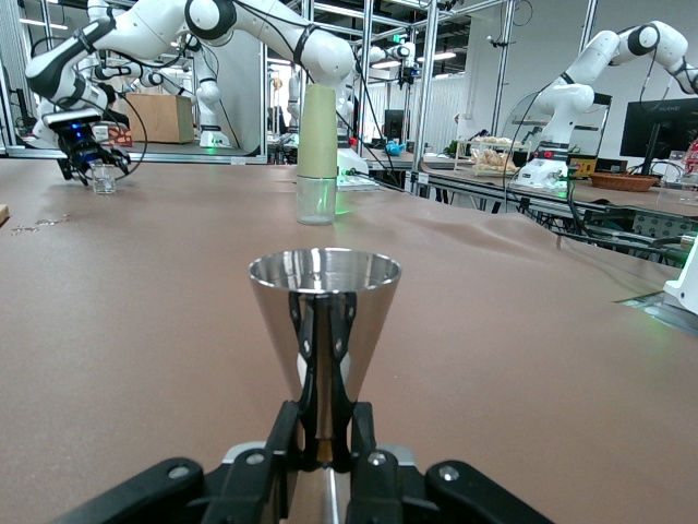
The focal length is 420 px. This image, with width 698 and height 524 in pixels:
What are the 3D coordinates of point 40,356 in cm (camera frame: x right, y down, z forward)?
(-21.7, 6.2, 29.1)

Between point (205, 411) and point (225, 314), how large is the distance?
0.136 metres

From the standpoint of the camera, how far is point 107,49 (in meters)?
1.006

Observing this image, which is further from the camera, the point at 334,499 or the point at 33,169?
the point at 33,169

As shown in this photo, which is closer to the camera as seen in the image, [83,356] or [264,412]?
[264,412]

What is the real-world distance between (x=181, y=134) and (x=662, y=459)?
3.505 m

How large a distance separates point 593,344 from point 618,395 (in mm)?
82

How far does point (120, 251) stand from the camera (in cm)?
53.1

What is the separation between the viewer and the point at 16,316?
0.346 m

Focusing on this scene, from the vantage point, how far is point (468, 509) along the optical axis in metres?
0.096

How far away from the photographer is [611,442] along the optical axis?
24.2cm

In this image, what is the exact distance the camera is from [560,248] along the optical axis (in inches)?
27.22

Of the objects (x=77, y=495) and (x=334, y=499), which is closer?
(x=334, y=499)

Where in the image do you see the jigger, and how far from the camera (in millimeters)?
(325, 326), 110 millimeters

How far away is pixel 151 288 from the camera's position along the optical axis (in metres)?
0.422

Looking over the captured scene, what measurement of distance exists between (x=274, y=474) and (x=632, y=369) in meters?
0.319

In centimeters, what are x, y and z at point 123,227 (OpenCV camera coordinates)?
(-35.8, -6.1, 65.7)

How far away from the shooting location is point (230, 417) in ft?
0.797
